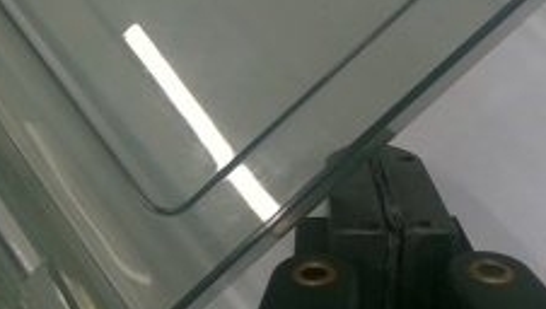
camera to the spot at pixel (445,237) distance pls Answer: That's 7 centimeters.
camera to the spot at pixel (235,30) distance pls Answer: That's 13 centimeters.
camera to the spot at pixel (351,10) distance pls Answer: That's 13 centimeters.
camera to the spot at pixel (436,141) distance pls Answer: That's 11 centimeters.
